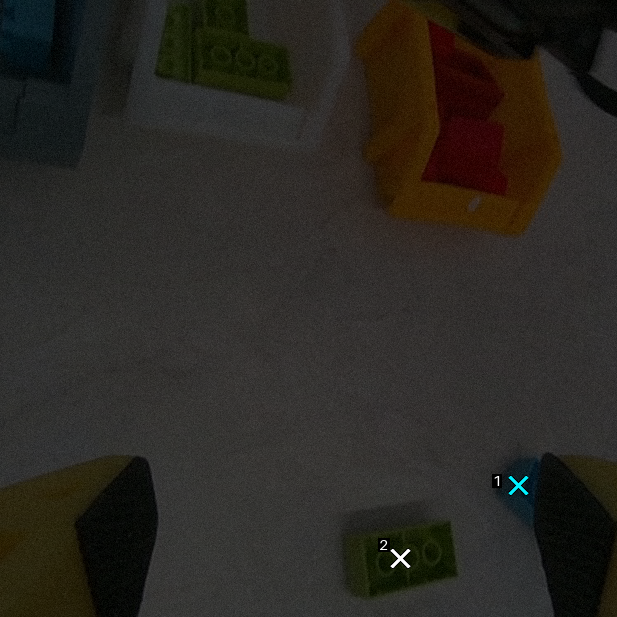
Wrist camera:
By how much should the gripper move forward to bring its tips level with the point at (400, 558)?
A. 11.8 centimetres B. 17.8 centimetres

B.

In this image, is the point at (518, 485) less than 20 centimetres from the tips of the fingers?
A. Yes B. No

B.

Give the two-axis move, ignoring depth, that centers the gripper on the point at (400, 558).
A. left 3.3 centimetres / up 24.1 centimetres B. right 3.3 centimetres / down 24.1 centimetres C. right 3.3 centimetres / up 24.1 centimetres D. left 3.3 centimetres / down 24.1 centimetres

B.

